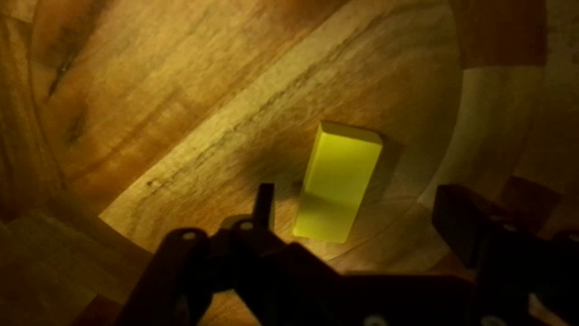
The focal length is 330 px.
The overall length of the yellow block works out to 2.4 inches.
The distance from the yellow block at (339, 180) to the bowl at (180, 113) is 3.1 inches.
Width-wise, the yellow block comes in at 1.2 inches.
